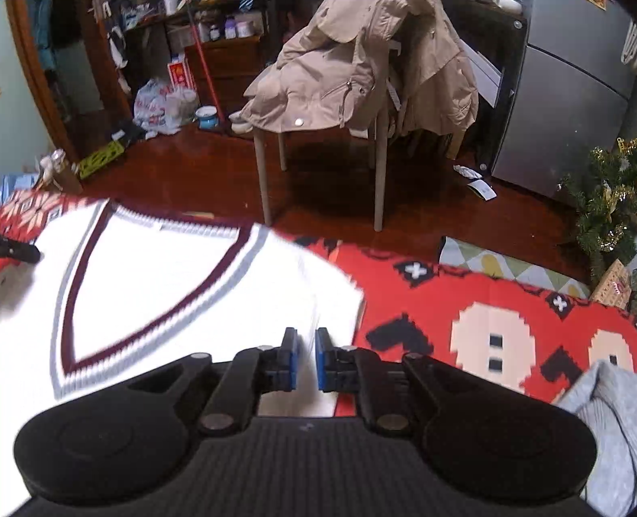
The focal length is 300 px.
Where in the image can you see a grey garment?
(599,400)

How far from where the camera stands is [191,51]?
4.006 feet

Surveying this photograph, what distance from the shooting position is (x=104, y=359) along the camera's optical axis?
159mm

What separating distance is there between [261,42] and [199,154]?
0.633 metres

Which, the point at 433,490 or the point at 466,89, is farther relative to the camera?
the point at 466,89

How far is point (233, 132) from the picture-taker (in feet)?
4.589

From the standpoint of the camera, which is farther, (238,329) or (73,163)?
(73,163)

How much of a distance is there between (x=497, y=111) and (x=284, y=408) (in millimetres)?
1228

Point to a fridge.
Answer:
(559, 98)

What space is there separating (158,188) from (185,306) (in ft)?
3.928

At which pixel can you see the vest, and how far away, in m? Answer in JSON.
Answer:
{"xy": [156, 279], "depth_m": 0.204}

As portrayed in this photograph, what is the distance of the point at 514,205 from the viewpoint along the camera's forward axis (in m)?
1.000

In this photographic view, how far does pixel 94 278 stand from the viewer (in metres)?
0.206

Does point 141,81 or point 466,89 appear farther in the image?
point 141,81

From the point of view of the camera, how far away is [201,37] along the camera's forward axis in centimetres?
114.7

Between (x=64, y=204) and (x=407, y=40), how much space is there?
71.2 cm

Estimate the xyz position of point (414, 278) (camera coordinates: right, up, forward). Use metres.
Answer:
(0.068, -0.014, 0.203)

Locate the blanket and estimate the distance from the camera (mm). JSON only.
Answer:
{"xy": [498, 320], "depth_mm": 177}

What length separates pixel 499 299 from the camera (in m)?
0.188

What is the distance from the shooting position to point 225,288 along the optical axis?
19.7 cm

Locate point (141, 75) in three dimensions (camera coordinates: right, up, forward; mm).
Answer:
(-1204, 1276, 1503)
